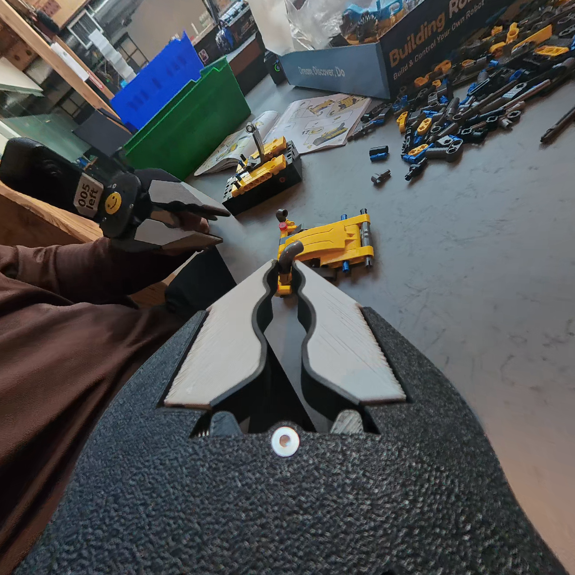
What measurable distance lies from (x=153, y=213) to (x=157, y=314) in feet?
0.453

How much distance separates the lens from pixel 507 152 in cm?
16.7

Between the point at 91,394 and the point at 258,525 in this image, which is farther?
the point at 91,394

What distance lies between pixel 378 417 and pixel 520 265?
0.129m

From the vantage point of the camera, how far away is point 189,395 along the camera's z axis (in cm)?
6.5

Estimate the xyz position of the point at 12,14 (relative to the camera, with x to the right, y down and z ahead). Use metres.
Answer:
(-3.542, -3.515, 3.103)

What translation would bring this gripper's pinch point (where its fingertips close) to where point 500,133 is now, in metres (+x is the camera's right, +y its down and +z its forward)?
(0.157, -0.099, 0.025)

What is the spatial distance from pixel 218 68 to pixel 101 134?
314.8 cm

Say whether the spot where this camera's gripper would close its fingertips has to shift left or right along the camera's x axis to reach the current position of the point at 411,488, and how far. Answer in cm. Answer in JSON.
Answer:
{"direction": "right", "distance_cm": 2.4}

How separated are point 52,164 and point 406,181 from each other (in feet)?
1.019

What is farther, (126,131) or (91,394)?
(126,131)

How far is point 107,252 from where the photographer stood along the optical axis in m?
0.352

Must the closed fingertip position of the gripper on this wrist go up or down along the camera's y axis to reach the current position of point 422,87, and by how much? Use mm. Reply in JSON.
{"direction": "up", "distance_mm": 191}

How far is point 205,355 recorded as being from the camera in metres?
0.076

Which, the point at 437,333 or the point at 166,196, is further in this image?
the point at 166,196

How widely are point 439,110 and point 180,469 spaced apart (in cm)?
30.5

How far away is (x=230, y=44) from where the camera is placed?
749 mm

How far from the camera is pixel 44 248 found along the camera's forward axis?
0.358 metres

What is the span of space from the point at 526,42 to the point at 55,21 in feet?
23.524

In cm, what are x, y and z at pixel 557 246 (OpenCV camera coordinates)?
(13.9, -2.1, 12.4)

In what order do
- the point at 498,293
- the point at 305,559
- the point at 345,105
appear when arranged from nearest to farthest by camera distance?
the point at 305,559
the point at 498,293
the point at 345,105

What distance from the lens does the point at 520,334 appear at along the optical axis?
0.113 meters

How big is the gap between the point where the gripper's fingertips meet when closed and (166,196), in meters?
0.175

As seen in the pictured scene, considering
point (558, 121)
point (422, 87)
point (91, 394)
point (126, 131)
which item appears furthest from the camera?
point (126, 131)

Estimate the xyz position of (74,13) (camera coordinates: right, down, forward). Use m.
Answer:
(-3.679, -4.741, 4.172)

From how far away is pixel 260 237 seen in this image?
0.270 metres

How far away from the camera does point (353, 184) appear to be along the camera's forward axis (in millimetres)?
235
